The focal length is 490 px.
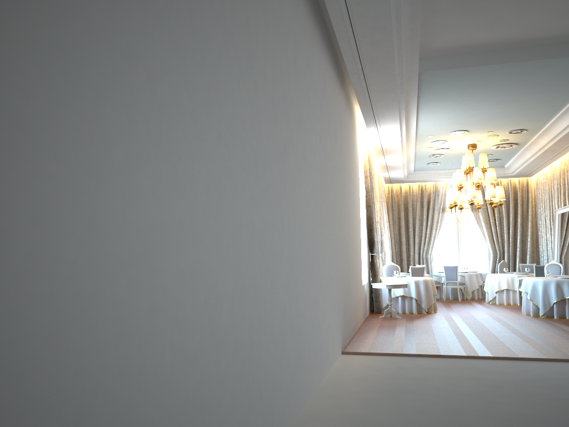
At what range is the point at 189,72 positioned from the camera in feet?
7.80

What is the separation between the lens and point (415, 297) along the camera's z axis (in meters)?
11.8

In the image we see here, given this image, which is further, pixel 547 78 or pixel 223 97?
pixel 547 78

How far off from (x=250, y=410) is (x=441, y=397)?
2551 mm

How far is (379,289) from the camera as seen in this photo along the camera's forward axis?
477 inches

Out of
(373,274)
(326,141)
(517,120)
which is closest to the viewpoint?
(326,141)

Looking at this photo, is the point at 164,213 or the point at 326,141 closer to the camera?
the point at 164,213

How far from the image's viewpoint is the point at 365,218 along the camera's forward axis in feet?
39.2

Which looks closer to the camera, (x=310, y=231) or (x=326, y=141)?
(x=310, y=231)

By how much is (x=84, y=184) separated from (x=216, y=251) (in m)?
1.13

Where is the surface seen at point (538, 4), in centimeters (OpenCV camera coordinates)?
(327, -269, 634)

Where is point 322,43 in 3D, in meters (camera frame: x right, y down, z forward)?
(0.49, -2.21, 6.38)

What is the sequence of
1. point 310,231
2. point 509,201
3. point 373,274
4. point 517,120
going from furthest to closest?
point 509,201 > point 373,274 > point 517,120 > point 310,231

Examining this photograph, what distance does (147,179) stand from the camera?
77.0 inches

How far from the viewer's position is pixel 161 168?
2071 mm

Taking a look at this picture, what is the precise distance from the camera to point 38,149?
54.4 inches

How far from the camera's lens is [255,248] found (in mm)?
3304

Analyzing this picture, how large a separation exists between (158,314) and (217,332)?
2.17 feet

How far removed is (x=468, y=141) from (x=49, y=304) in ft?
41.9

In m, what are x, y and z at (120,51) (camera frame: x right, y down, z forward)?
(-0.60, -0.59, 1.80)

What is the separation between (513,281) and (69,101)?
14.3 m

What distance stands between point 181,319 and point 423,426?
2.73 m

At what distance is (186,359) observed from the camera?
2.24 meters
